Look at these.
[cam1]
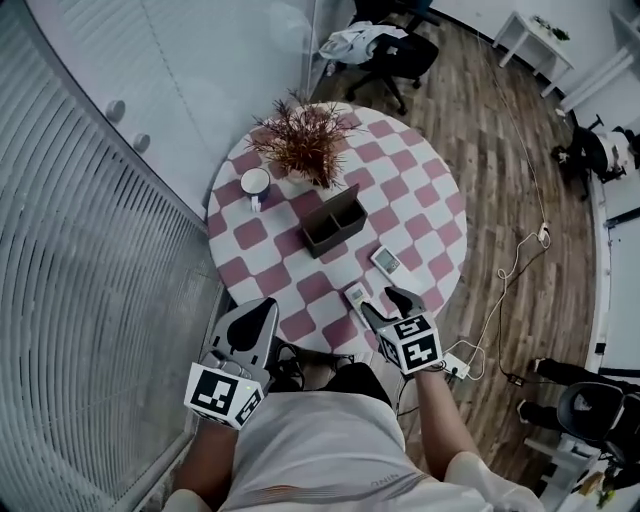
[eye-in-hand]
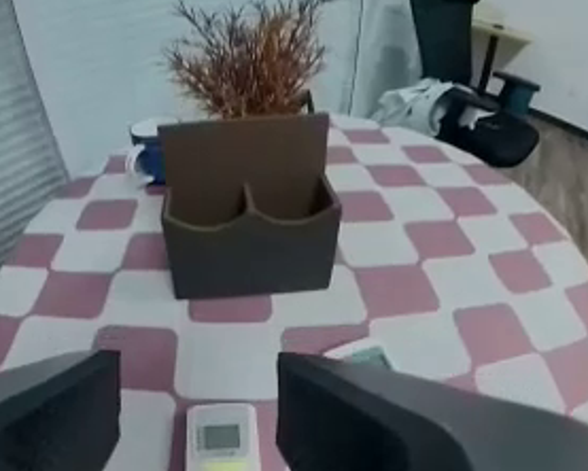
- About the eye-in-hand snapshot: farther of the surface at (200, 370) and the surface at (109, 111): the surface at (109, 111)
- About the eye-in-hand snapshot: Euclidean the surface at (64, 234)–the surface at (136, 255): 120mm
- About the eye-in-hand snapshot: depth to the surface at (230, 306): 322mm
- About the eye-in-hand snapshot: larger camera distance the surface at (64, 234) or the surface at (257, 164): the surface at (64, 234)
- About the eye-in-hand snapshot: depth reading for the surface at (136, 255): 350mm
